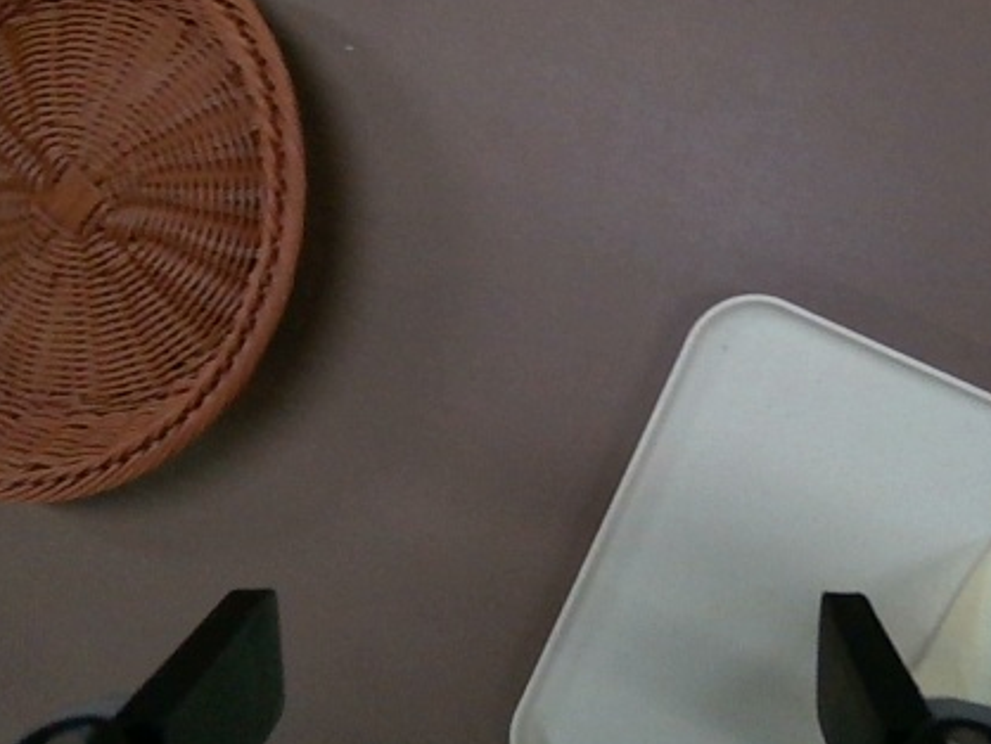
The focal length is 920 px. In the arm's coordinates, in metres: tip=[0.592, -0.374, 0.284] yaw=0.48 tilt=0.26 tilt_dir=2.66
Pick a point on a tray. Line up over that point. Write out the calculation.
Tray: at (788, 510)
Going straight down, the gripper lands at: (686, 443)
Gap right in the image ≈ 0.048 m
Gap up in the image ≈ -0.032 m
Image right, in the arm's axes = (cos(yaw), sin(yaw)) = (cos(0.48), sin(0.48)) = (0.887, 0.462)
Image up, in the arm's axes = (-sin(yaw), cos(yaw)) = (-0.462, 0.887)
Move = gap right * image right + gap up * image up = 0.048 * (0.887, 0.462) + (-0.032) * (-0.462, 0.887) = (0.057, -0.006) m
Goal = tip + move = (0.592, -0.374) + (0.057, -0.006) = (0.649, -0.380) m
Length of the move = sqrt(0.057^2 + (-0.006)^2) = 0.057 m
Lined up already (within 0.02 m)? 0.057 >= 0.02, so no
